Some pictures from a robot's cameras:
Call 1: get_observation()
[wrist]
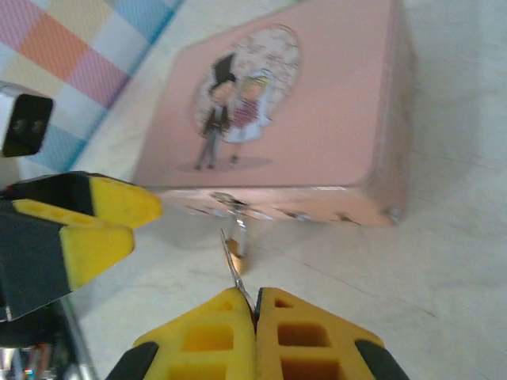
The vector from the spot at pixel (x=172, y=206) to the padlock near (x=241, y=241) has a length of 12.7cm.
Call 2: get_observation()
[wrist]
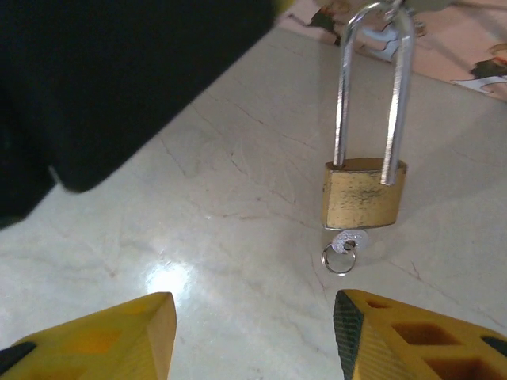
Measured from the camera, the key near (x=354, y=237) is 13.6cm away.
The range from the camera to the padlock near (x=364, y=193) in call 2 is 11.9cm.
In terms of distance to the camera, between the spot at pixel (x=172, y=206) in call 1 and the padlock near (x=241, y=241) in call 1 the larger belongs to the spot at pixel (x=172, y=206) in call 1.
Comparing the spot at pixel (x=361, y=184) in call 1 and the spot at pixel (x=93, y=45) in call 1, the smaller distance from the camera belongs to the spot at pixel (x=361, y=184) in call 1.
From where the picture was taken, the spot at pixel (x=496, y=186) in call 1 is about 21.2cm away.
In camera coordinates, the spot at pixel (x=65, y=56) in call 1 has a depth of 60.2cm.
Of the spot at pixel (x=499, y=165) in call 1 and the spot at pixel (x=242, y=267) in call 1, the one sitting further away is the spot at pixel (x=242, y=267) in call 1.
